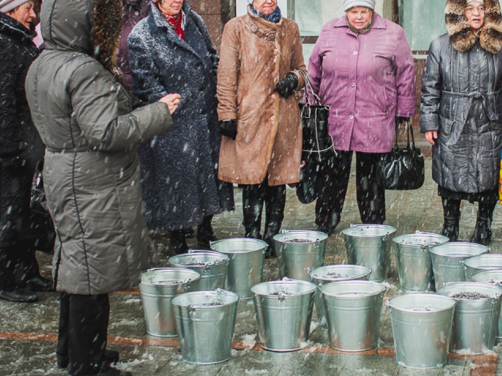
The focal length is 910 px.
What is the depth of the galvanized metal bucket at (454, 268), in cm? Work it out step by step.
Edges: (429, 249), (488, 249)
Real span ≈ 35.7 cm
Span in pixels = 488 - 429 = 59 px
Distance = focal length × real span / span in pixels = 910 × 35.7 / 59 = 550.6 cm
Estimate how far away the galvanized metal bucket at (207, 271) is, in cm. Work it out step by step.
Edges: (168, 261), (228, 261)
Real span ≈ 35.3 cm
Span in pixels = 228 - 168 = 60 px
Distance = focal length × real span / span in pixels = 910 × 35.3 / 60 = 535.4 cm
